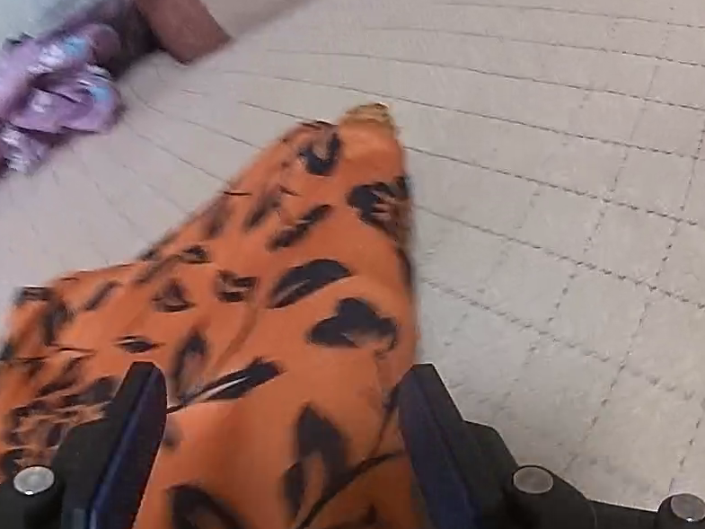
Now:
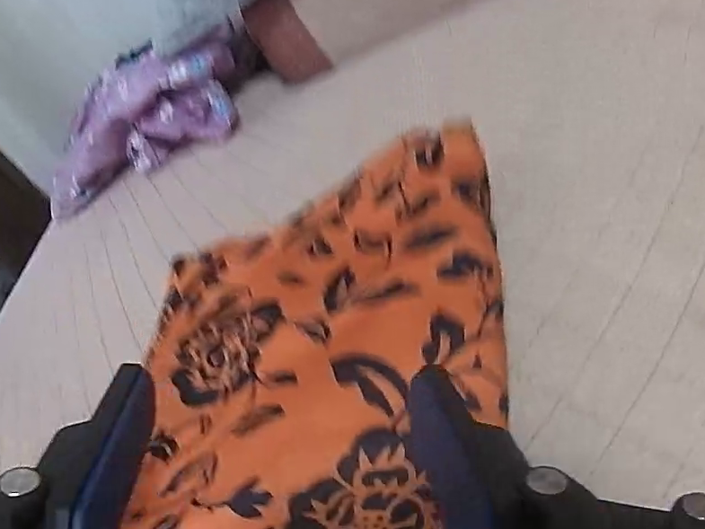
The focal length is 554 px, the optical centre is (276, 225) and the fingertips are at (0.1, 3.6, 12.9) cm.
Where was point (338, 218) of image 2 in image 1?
[201, 248]
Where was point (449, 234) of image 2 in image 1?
[337, 262]
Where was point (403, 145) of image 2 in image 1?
[288, 148]
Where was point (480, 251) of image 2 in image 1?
[376, 281]
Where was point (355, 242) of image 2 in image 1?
[219, 280]
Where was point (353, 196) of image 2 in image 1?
[222, 218]
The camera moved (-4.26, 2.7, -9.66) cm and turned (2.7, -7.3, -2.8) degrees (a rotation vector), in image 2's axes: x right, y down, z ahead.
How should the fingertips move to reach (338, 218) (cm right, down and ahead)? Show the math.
Same point in image 1: (201, 248)
Lens distortion: small
Without the rotation = (201, 248) rotated by (-2.7, 7.3, 2.8) degrees = (270, 272)
Parallax in x = 270 - 338 = -68 px
Pixels from centre = 270 - 276 = -6 px
Depth = (focal length * move right - pixels from centre * move ahead) / parallax = (554 * (-4.26) - (-6) * (-9.66)) / (-68) = (-2360.04 - 57.96) / (-68) = -2418 / (-68) = 35.6 cm
Right of the camera = (x - centre x) * depth / focal length = (338 - 276) * 35.6 / 554 = 4.0 cm
Down from the camera = (y - centre y) * depth / focal length = (218 - 225) * 35.6 / 554 = -0.4 cm
From the fingertips = (right, down, depth) - fingertips = (4.0, -0.4, 35.6) - (0.1, 3.6, 12.9) = (3.9, -4.0, 22.7) cm
If I closed now, would that point be between the fingertips? no
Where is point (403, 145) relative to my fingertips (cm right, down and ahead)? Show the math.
Same point in image 1: (288, 148)
Lens distortion: too large to triangulate
Depth by eye ≈ 36.4 cm
Right of the camera ≈ 8.6 cm
Down from the camera ≈ -5.4 cm
From the fingertips = (right, down, depth) - fingertips = (8.6, -5.4, 36.4) - (0.1, 3.6, 12.9) = (8.5, -9.0, 23.5) cm
If I closed now, would that point be between the fingertips? no
